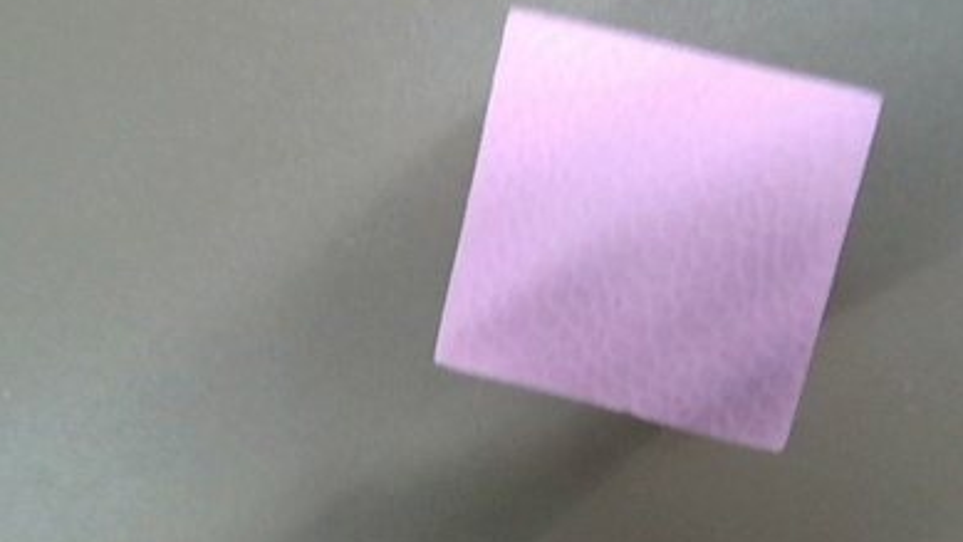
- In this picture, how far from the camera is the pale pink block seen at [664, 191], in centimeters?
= 15.5
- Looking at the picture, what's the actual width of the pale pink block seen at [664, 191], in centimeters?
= 6.0
